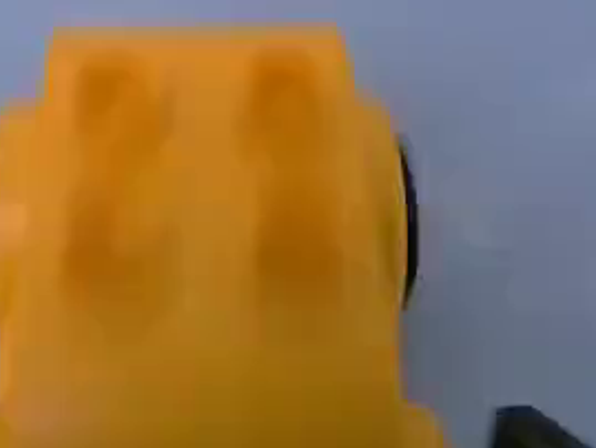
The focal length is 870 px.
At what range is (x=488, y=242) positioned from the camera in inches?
5.97

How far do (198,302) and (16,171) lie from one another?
0.02 m

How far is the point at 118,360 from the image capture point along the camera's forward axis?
0.07 metres

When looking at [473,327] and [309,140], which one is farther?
[473,327]

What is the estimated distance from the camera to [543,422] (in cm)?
9.1

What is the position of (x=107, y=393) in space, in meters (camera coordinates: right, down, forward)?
(-0.016, 0.014, 0.071)

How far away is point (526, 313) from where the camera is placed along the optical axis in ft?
0.49

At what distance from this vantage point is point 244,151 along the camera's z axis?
7.8cm

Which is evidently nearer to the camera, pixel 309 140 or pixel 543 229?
pixel 309 140

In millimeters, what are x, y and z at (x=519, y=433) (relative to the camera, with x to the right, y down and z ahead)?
(22, 20, 91)

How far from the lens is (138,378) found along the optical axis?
7.1 centimetres

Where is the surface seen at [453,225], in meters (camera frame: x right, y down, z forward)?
(0.026, 0.000, 0.151)

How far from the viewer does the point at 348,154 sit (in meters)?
0.08

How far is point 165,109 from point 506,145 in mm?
91

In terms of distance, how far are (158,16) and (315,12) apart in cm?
2.9

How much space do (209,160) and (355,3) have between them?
0.09 meters

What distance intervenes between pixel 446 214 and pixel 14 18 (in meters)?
0.08

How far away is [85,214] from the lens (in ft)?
0.24

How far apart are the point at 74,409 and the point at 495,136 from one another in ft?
0.34

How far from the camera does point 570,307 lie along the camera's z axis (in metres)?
0.15
